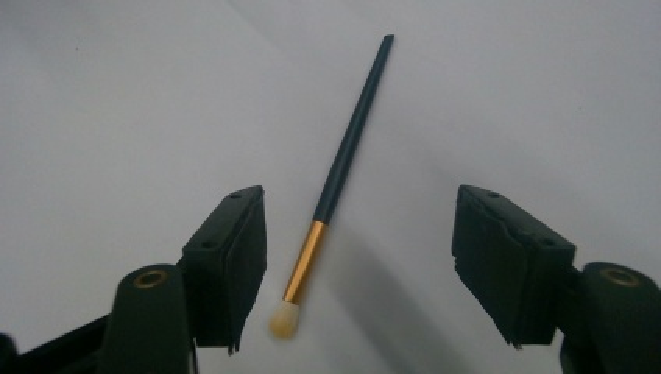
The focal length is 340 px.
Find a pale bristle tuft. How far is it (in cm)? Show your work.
Pixel: (286, 317)
Edge pixels: (280, 337), (288, 303)
Size in the image = sqrt((288 - 280)**2 + (337 - 303)**2) = 35 px
Physical size ~ 1.4 cm
Distance from the camera = focal length * physical size / size in the image = 340 * 1.4 / 35 = 13.6 cm
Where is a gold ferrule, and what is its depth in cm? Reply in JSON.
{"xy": [312, 242], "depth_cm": 14.0}
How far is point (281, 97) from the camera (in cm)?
17.5
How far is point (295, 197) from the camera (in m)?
0.16
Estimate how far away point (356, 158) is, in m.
0.16
